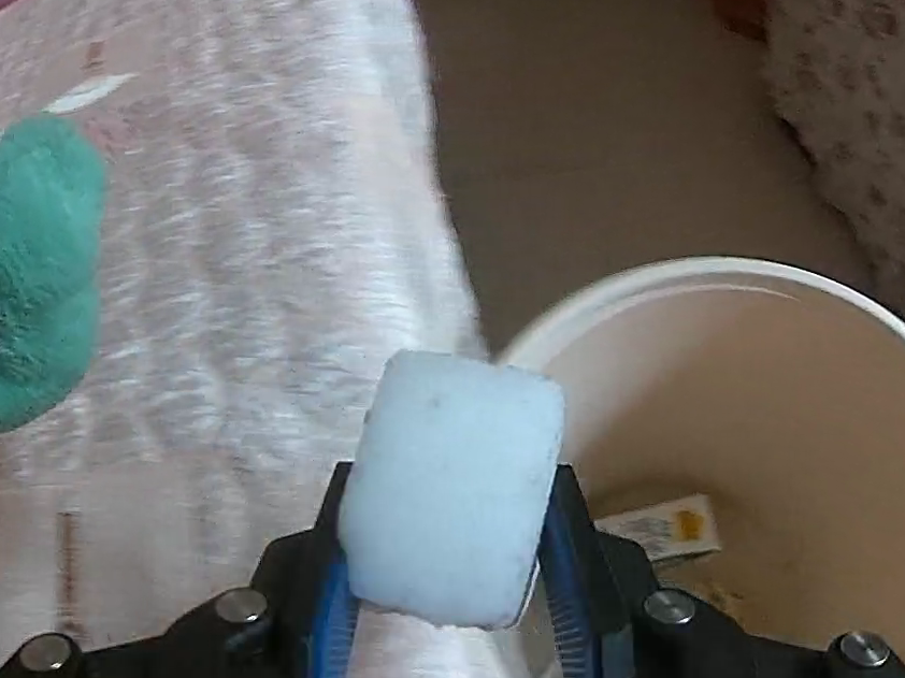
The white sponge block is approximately 1 inch in width.
